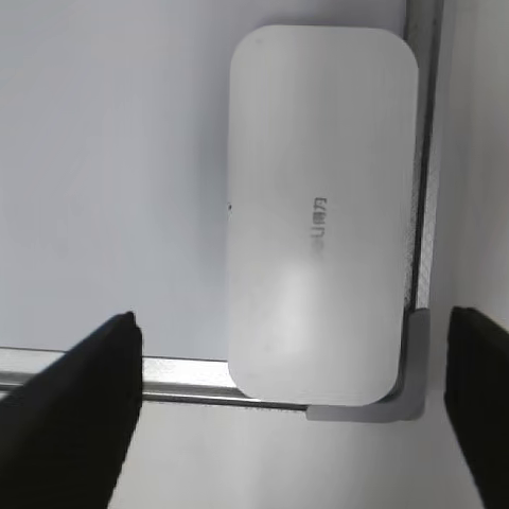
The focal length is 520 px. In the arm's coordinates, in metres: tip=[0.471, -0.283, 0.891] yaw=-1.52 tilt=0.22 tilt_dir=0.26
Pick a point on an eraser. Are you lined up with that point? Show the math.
Eraser: pixel (320, 213)
Spot straight below the gripper: (296, 270)
Gap right in the picture ≈ 0.008 m
Gap up in the picture ≈ 0.021 m
Picture right, in the arm's axes = (cos(yaw), sin(yaw)) = (cos(-1.52), sin(-1.52)) = (0.051, -0.999)
Picture up, in the arm's axes = (-sin(yaw), cos(yaw)) = (0.999, 0.051)
Move = gap right × picture right + gap up × picture up = 0.008 × (0.051, -0.999) + 0.021 × (0.999, 0.051) = (0.021, -0.007) m
Goal = tip + move = (0.471, -0.283) + (0.021, -0.007) = (0.492, -0.290) m
Distance to move = √(0.021² + (-0.007)²) = 0.022 m
Lined up (within 0.02 m)? 0.022 ≥ 0.02, so no
